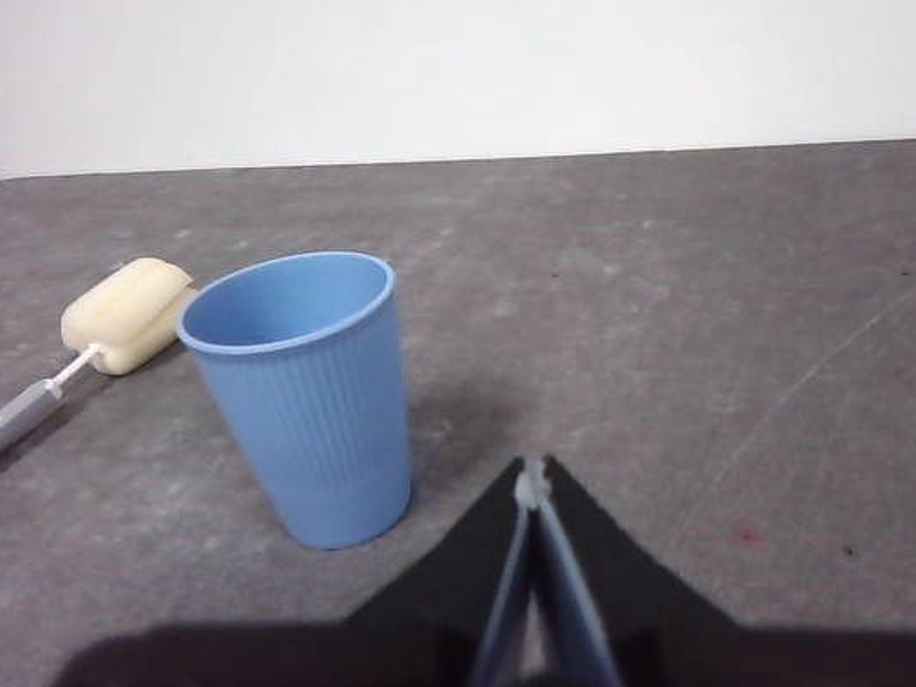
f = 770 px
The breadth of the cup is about 7 centimeters.
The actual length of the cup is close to 12 centimeters.
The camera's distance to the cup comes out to 30 centimeters.
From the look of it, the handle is 42 centimeters from the camera.
